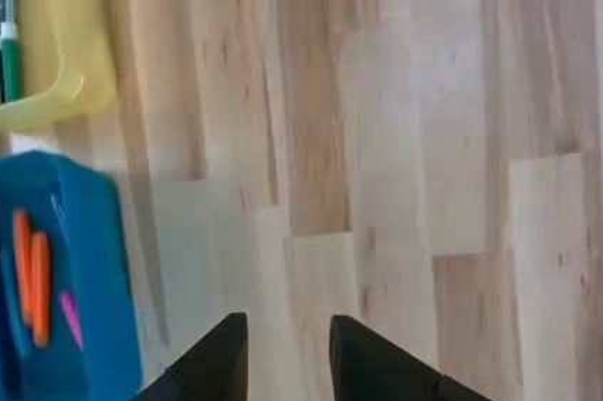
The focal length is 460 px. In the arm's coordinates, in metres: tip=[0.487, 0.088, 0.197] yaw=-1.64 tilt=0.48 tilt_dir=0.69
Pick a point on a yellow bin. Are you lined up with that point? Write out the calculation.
Yellow bin: at (67, 58)
Spot straight below the gripper: (373, 289)
Error right in the image ≈ -0.169 m
Error up in the image ≈ 0.139 m
Image right, in the arm's axes = (cos(yaw), sin(yaw)) = (cos(-1.64), sin(-1.64)) = (-0.069, -0.998)
Image up, in the arm's axes = (-sin(yaw), cos(yaw)) = (0.998, -0.069)
Move = error right × image right + error up × image up = -0.169 × (-0.069, -0.998) + 0.139 × (0.998, -0.069) = (0.150, 0.159) m
Goal = tip + move = (0.487, 0.088) + (0.150, 0.159) = (0.637, 0.247) m
Distance to move = √(0.150² + 0.159²) = 0.219 m
Lined up (within 0.02 m)? 0.219 ≥ 0.02, so no
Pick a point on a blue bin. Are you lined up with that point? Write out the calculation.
Blue bin: at (6, 387)
Spot straight below the gripper: (373, 289)
Error right in the image ≈ -0.275 m
Error up in the image ≈ -0.079 m
Image right, in the arm's axes = (cos(yaw), sin(yaw)) = (cos(-1.64), sin(-1.64)) = (-0.069, -0.998)
Image up, in the arm's axes = (-sin(yaw), cos(yaw)) = (0.998, -0.069)
Move = error right × image right + error up × image up = -0.275 × (-0.069, -0.998) + (-0.079) × (0.998, -0.069) = (-0.060, 0.280) m
Goal = tip + move = (0.487, 0.088) + (-0.060, 0.280) = (0.427, 0.368) m
Distance to move = √((-0.060)² + 0.280²) = 0.286 m
Lined up (within 0.02 m)? 0.286 ≥ 0.02, so no
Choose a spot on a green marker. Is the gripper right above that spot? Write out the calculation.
Green marker: at (6, 27)
Spot straight below the gripper: (373, 289)
Error right in the image ≈ -0.251 m
Error up in the image ≈ 0.187 m
Image right, in the arm's axes = (cos(yaw), sin(yaw)) = (cos(-1.64), sin(-1.64)) = (-0.069, -0.998)
Image up, in the arm's axes = (-sin(yaw), cos(yaw)) = (0.998, -0.069)
Move = error right × image right + error up × image up = -0.251 × (-0.069, -0.998) + 0.187 × (0.998, -0.069) = (0.204, 0.238) m
Goal = tip + move = (0.487, 0.088) + (0.204, 0.238) = (0.691, 0.326) m
Distance to move = √(0.204² + 0.238²) = 0.313 m
Lined up (within 0.02 m)? 0.313 ≥ 0.02, so no
